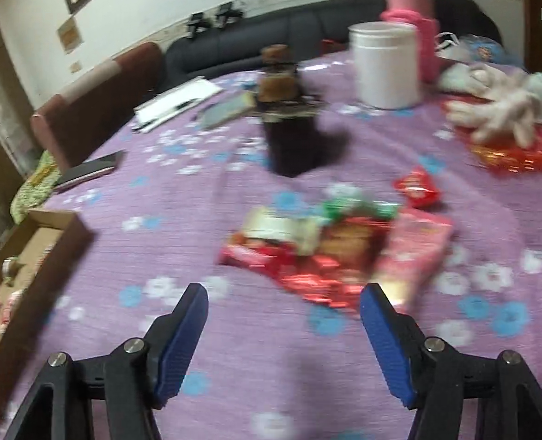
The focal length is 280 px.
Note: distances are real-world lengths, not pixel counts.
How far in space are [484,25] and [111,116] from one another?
6.557 ft

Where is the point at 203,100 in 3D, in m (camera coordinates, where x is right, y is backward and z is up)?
(-0.142, -0.540, 0.246)

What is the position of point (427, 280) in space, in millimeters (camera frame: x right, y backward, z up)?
(101, -162, -40)

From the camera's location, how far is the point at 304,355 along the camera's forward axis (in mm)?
153

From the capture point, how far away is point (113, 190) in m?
0.375

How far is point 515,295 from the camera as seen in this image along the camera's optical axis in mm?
126

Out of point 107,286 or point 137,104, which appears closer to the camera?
point 107,286

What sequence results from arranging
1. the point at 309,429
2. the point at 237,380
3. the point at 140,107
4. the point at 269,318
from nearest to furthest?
the point at 309,429
the point at 237,380
the point at 269,318
the point at 140,107

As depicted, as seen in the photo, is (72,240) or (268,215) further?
(72,240)

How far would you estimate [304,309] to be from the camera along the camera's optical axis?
175mm

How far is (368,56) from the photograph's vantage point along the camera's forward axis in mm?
285

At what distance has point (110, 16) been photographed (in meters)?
1.459

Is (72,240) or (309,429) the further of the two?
(72,240)

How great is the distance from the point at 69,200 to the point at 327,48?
1.017 metres

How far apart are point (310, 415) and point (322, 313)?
65 millimetres

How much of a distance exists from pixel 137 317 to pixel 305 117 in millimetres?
224

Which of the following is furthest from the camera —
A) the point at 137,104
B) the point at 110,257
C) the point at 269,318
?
the point at 137,104

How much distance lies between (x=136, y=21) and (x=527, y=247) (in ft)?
7.413

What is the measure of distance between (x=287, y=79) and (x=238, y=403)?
0.260m

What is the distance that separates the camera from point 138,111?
0.623 meters

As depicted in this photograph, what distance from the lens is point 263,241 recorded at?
0.685ft

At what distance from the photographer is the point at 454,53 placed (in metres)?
0.821

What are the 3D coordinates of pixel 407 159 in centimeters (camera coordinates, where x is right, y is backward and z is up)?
(12.1, -22.7, 5.3)
